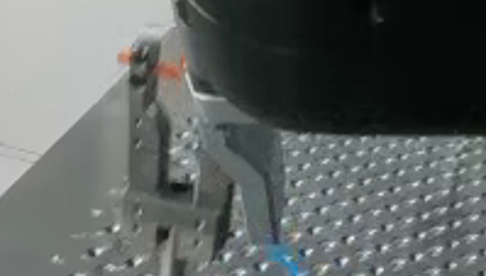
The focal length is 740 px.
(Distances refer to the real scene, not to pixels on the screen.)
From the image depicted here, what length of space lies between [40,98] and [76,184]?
113.0 cm

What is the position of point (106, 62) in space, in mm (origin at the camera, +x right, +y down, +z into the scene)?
(-246, -137, 1423)

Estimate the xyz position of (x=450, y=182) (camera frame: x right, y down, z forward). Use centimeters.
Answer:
(13.6, 2.9, 47.5)

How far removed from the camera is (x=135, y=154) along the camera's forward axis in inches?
8.85

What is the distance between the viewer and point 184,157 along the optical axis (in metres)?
0.47

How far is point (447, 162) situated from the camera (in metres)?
0.49

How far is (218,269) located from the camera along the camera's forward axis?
15.08 inches

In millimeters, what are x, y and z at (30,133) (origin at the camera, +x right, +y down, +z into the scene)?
(-418, -7, 1570)

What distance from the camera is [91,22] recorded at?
4.558 ft

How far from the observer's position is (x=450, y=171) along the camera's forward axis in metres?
0.48

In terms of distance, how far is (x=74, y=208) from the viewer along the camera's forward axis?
41.4 centimetres

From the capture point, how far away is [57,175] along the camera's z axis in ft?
1.43

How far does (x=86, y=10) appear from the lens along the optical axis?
4.523 feet

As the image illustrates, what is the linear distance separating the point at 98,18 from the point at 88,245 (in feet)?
3.40

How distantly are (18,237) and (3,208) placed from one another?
0.083ft
